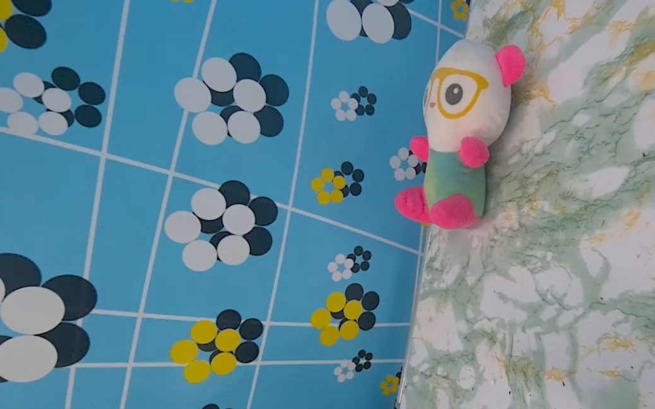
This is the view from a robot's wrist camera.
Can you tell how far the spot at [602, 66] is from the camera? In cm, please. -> 33.2
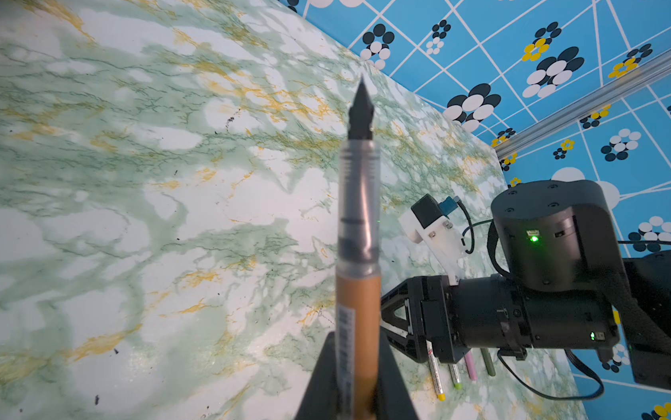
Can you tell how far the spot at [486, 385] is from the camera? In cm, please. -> 40.4
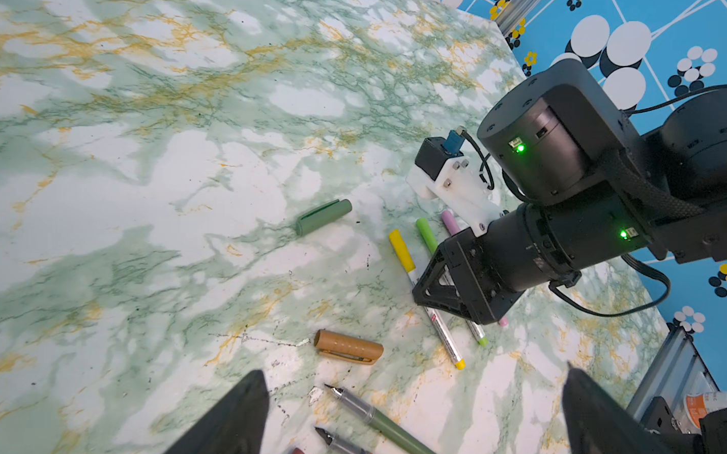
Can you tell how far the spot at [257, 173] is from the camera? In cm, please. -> 31.8
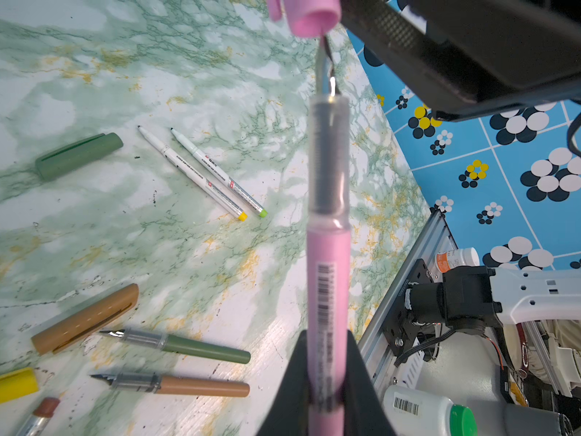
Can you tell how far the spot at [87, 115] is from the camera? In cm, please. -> 23.4
